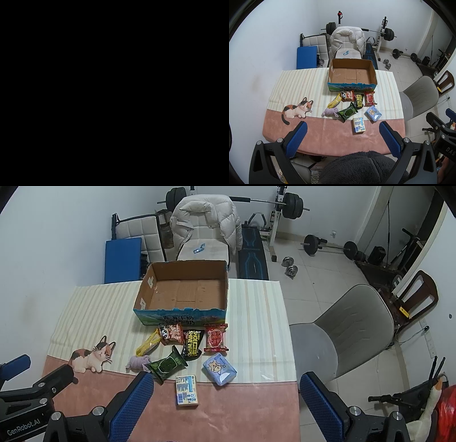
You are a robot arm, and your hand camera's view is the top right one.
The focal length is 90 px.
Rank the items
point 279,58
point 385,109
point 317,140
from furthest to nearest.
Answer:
point 279,58 > point 385,109 > point 317,140

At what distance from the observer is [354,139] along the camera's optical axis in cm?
48.2

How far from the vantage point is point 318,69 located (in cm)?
75.1

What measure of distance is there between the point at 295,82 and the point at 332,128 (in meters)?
0.511

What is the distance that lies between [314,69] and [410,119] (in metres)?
1.630

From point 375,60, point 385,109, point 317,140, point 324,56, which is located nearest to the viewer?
point 317,140

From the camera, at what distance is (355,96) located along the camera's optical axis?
0.597 metres

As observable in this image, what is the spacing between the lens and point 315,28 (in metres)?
1.284

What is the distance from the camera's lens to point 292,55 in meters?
0.884

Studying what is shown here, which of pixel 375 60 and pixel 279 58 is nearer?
pixel 279 58

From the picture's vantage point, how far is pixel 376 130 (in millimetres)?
503

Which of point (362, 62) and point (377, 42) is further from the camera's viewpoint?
point (377, 42)

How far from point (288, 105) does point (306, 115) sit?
188 millimetres

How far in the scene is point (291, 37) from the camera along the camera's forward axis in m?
0.740

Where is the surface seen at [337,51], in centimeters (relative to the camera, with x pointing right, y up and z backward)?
(-9.5, 73.4, -133.3)

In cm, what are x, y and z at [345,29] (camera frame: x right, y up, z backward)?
(4.6, 102.7, -108.1)

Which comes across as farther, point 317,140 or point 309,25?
point 309,25

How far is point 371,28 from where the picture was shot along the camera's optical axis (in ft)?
4.977

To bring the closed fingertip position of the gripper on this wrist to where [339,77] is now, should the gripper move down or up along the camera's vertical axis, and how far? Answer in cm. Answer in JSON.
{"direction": "up", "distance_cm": 17.4}

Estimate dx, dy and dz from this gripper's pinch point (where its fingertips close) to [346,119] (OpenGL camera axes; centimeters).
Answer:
(2.5, -11.9, -41.3)

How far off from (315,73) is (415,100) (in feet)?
3.804

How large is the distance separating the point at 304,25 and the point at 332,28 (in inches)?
24.92

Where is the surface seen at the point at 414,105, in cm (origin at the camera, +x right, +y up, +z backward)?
(88.7, -12.4, -81.7)

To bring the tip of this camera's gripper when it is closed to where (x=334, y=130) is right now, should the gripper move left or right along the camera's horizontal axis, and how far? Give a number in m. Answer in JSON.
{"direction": "left", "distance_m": 0.049}

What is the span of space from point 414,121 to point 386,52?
1879mm

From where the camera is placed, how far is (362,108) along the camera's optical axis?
1.899ft

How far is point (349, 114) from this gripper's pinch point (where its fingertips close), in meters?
0.398
